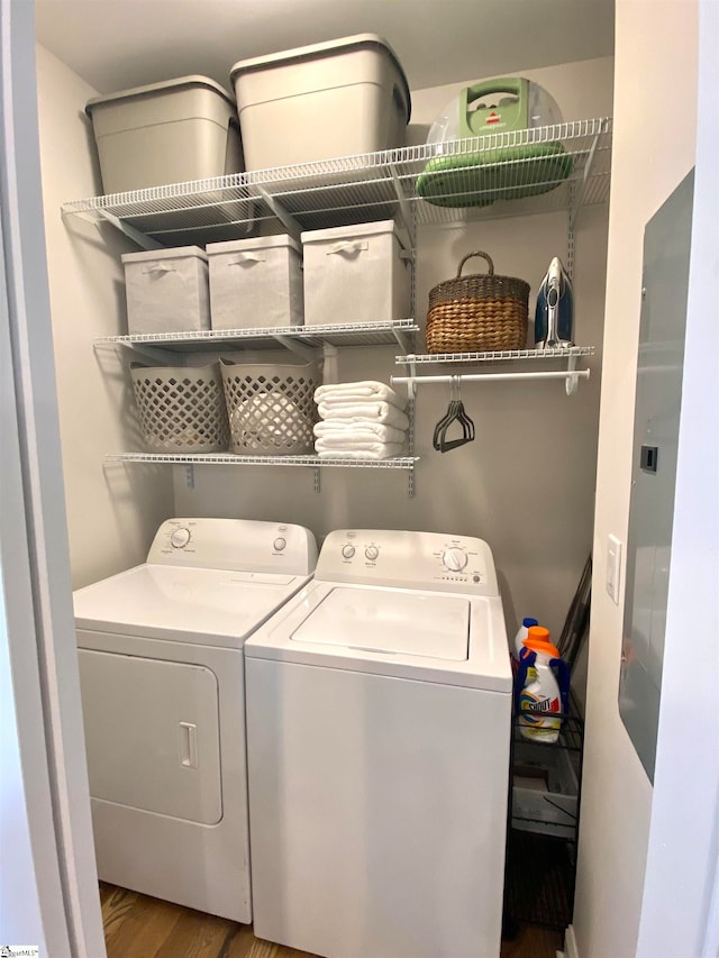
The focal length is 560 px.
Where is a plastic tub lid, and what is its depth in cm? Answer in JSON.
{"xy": [321, 49], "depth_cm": 161.9}
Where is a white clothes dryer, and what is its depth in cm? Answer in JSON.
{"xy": [179, 704], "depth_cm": 153.4}
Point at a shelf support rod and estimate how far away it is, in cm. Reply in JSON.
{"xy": [493, 379], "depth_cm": 166.2}
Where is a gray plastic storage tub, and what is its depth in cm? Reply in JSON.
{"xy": [320, 101], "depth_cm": 166.5}
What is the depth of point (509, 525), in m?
2.030
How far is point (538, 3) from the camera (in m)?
1.603
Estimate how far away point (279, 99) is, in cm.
169.7
